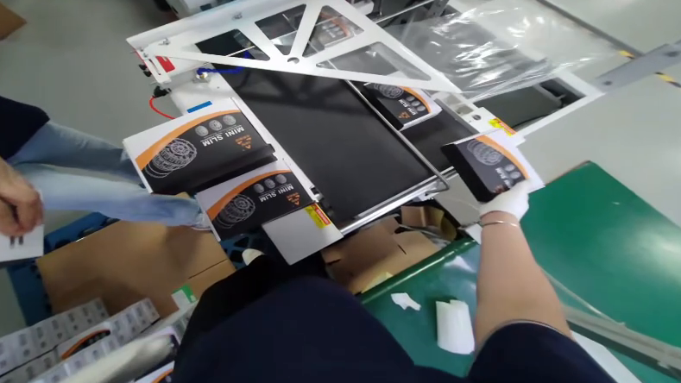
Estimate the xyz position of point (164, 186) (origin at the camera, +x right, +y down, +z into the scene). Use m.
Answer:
(-0.240, -0.008, 0.345)

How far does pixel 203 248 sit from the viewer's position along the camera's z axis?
1341 millimetres

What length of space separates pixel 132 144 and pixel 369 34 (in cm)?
63.2

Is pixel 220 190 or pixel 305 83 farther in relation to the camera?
pixel 305 83

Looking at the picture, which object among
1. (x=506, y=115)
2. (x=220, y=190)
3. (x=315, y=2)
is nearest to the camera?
(x=220, y=190)

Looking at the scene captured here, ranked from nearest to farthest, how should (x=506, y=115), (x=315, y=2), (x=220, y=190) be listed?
(x=220, y=190) → (x=315, y=2) → (x=506, y=115)

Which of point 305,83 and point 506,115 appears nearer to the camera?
point 305,83

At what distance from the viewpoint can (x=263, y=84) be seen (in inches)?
26.44

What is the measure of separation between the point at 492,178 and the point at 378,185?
22.5 centimetres

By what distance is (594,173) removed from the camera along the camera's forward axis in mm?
805

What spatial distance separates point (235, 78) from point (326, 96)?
10.81 inches

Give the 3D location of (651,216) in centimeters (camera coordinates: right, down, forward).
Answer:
(79.2, 6.7, 83.4)

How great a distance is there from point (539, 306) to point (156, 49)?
38.30 inches

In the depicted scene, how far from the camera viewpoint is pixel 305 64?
579 millimetres

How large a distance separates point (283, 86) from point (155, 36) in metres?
0.371

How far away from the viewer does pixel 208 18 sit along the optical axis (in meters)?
0.564

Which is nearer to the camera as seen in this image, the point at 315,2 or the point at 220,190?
the point at 220,190

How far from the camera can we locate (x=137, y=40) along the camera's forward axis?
536 mm

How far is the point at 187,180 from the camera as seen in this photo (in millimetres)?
360

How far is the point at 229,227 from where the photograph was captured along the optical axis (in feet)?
1.462

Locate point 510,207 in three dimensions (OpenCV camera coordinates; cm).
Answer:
(31.3, 3.0, 56.8)

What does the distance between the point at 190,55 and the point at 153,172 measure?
0.502m

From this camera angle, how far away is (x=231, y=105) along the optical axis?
2.099 ft
